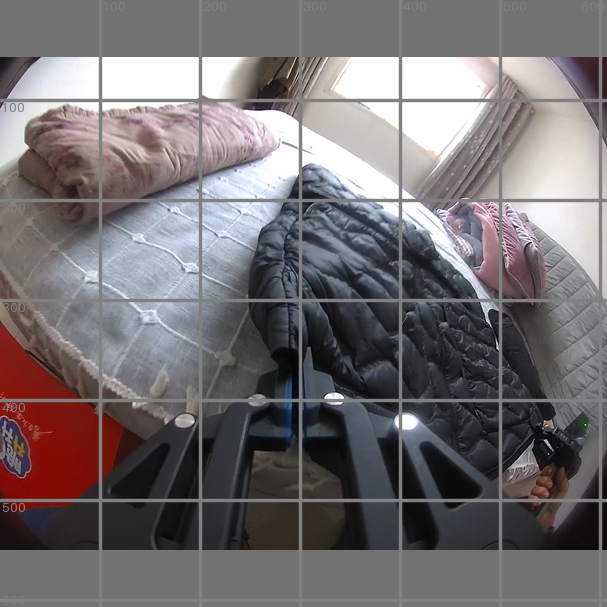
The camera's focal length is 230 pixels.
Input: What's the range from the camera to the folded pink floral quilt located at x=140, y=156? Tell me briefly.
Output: 0.18 meters from the camera.
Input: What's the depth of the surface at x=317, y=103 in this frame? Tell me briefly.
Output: About 1.89 meters from the camera.
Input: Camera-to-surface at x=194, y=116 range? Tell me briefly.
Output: Somewhere near 0.28 meters.
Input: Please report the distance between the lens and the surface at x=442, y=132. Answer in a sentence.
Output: The camera is 1.79 meters from the surface at x=442, y=132.
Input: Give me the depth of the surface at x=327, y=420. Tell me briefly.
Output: 0.07 meters from the camera.
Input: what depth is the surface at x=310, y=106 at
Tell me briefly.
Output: Looks like 1.92 meters.
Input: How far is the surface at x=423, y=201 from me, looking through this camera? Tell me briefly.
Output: About 2.18 meters from the camera.
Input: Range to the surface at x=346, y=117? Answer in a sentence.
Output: The camera is 1.94 meters from the surface at x=346, y=117.
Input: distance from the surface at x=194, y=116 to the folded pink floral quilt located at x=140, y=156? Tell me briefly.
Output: About 0.19 meters.
